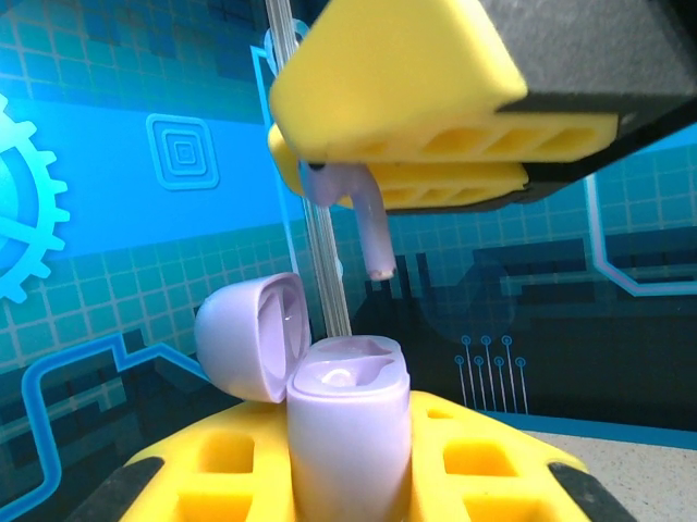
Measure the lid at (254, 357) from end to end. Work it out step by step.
Physical size: about 2.0 cm
Edge pixels: (246, 282), (260, 401)
Apparent size = sqrt((260 - 246)^2 + (401 - 282)^2) = 120 px
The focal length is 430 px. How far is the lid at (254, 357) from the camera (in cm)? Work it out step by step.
Depth = focal length * physical size / apparent size = 430 * 2.0 / 120 = 7.2 cm
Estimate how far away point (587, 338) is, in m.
0.67
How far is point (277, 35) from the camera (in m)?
0.84
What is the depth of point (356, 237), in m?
0.86
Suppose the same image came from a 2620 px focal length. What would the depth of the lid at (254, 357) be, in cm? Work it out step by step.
Depth = focal length * physical size / apparent size = 2620 * 2.0 / 120 = 43.7 cm
